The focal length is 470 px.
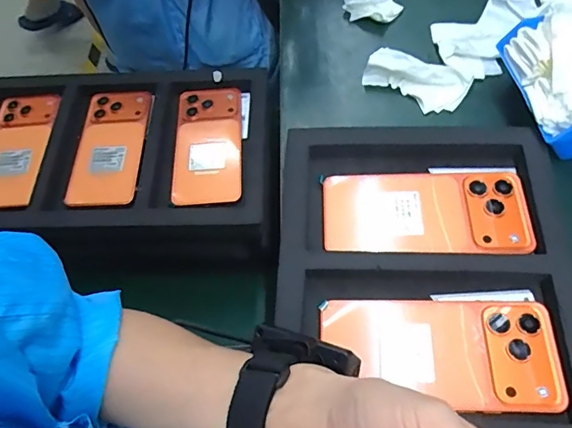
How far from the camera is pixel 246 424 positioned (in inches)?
9.91

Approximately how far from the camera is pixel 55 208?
1.652 feet

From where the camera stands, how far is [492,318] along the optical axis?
1.126ft

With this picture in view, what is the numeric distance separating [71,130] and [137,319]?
1.105 ft

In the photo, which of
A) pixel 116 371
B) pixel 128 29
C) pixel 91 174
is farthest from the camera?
pixel 128 29

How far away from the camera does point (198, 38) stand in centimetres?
74.5

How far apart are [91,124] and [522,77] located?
464mm

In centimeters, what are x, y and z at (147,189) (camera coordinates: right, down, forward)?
(-15.0, -2.6, 51.5)

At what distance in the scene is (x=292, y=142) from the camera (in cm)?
42.5

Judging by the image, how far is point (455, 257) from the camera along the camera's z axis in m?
0.358

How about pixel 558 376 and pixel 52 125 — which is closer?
pixel 558 376

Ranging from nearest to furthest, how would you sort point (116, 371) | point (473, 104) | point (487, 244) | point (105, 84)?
point (116, 371), point (487, 244), point (473, 104), point (105, 84)

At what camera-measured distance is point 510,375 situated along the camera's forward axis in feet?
1.067

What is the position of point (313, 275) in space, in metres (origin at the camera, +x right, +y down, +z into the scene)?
(0.021, 0.048, 0.366)

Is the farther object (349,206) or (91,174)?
(91,174)

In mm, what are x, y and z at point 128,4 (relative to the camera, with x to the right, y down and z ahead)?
(-244, -325, 732)

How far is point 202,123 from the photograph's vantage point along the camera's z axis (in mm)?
567

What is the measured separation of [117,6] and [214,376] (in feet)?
2.200

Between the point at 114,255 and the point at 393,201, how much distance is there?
0.334 metres

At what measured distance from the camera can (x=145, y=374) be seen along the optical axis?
28.0cm

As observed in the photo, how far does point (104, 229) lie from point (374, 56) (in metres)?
0.330

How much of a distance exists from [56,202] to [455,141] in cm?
40.8
